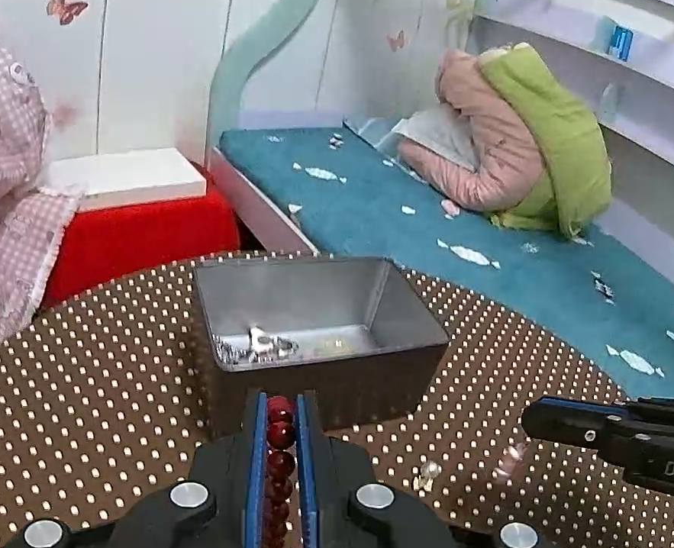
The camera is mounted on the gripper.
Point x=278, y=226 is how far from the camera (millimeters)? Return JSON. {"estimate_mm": 1201}
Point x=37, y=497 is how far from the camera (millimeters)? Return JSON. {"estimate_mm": 192}
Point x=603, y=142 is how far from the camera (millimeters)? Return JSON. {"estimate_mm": 1320}
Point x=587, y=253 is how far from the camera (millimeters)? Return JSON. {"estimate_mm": 1383}
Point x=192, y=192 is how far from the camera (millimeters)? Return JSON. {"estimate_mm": 1268}
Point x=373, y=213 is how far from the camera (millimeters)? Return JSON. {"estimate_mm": 1236}
